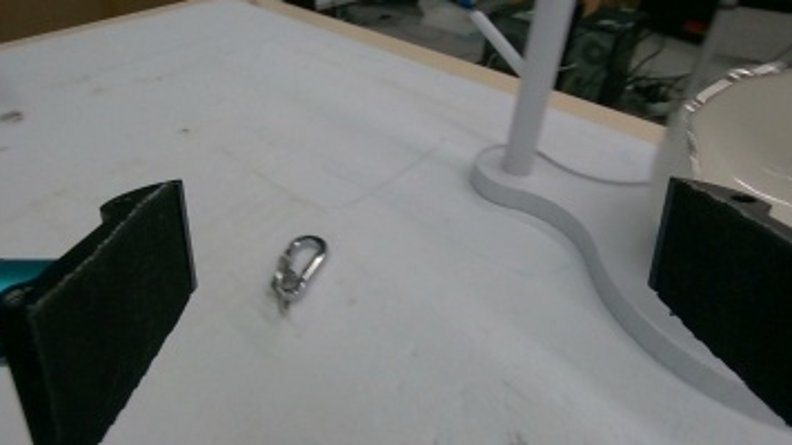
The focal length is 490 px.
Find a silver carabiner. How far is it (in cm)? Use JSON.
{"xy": [288, 283], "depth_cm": 25.7}
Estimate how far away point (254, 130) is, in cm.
39.2
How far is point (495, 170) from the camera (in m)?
0.331
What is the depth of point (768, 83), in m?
0.241
